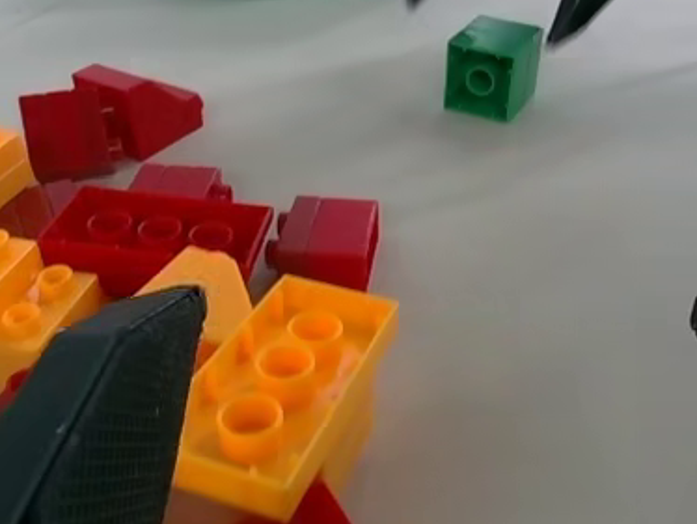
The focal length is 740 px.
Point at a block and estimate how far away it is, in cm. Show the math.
Pixel: (494, 66)
Edges: (482, 119), (499, 19)
Size in pixels = sqrt((499 - 482)^2 + (119 - 19)^2) = 101 px
True size: about 4.2 cm
Distance = focal length * true size / size in pixels = 740 * 4.2 / 101 = 30.8 cm
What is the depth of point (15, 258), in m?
0.192
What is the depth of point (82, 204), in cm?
22.1
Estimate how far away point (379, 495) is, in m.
0.164
